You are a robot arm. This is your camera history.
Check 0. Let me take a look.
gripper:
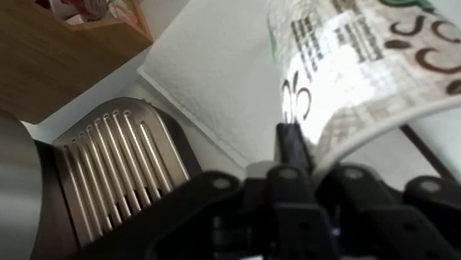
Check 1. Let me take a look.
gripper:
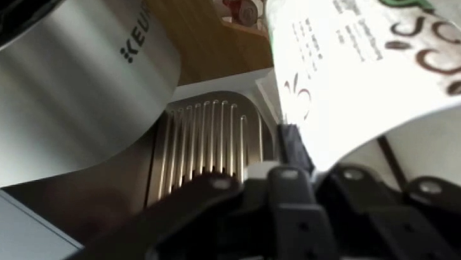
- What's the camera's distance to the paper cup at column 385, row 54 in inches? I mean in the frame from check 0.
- 5.5 in
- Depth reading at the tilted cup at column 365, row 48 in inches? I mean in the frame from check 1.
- 5.7 in
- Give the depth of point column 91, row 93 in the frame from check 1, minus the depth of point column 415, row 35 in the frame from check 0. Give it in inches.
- 3.8 in
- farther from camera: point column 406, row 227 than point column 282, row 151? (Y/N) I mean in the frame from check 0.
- N
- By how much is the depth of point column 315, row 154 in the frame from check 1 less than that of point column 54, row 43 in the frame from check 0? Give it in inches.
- 11.3 in
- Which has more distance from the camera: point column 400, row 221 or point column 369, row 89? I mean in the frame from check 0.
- point column 369, row 89
